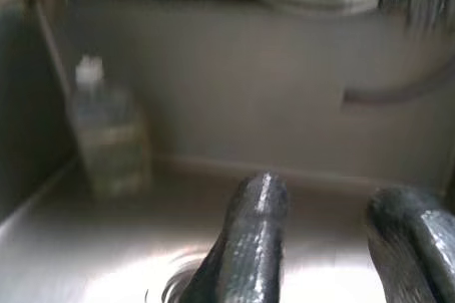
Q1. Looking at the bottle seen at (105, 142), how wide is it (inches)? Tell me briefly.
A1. Around 3.2 inches across.

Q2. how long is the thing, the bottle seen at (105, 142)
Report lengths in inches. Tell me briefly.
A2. About 6.9 inches.

